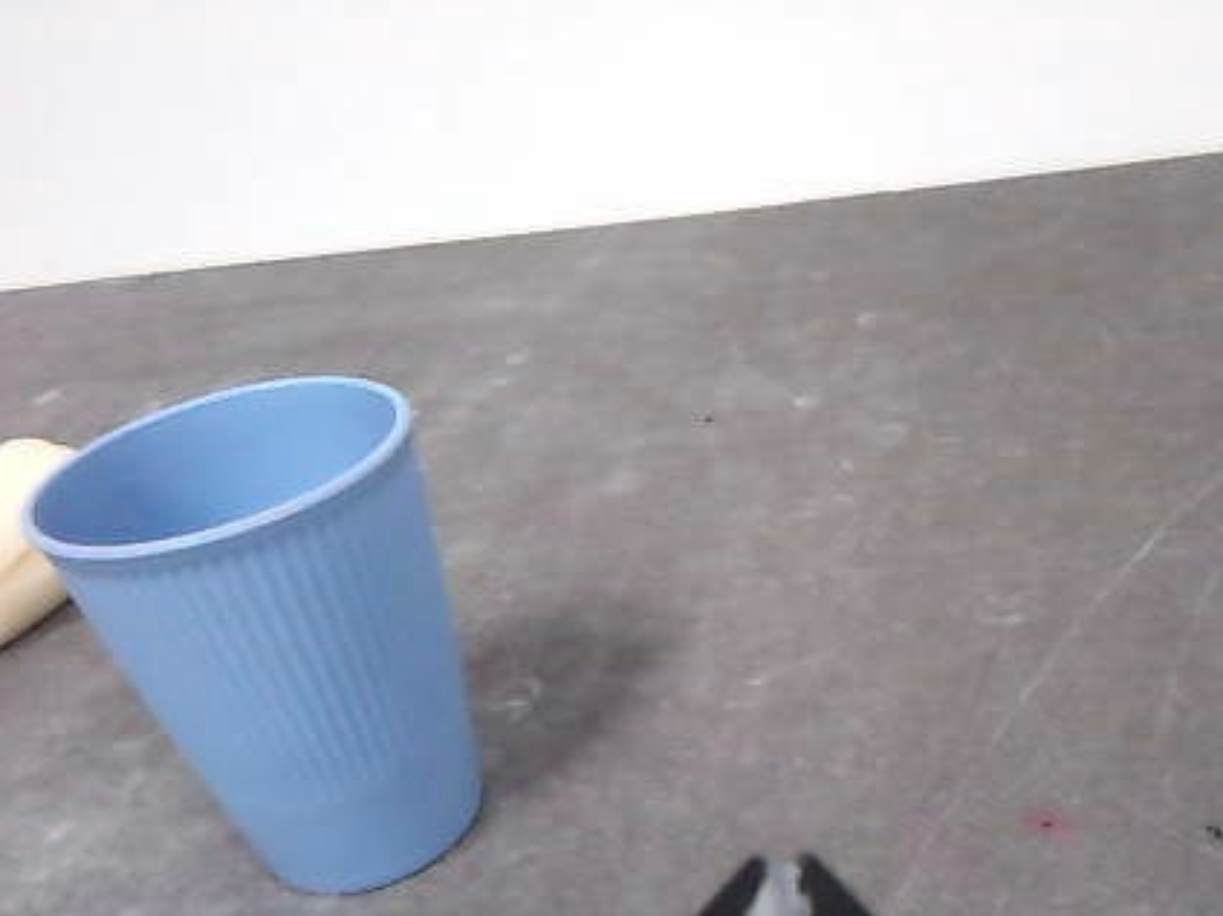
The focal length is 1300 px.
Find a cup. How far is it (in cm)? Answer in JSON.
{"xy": [273, 628], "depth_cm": 26.7}
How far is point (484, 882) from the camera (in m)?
0.31
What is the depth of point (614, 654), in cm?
38.7
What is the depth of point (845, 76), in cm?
70.4
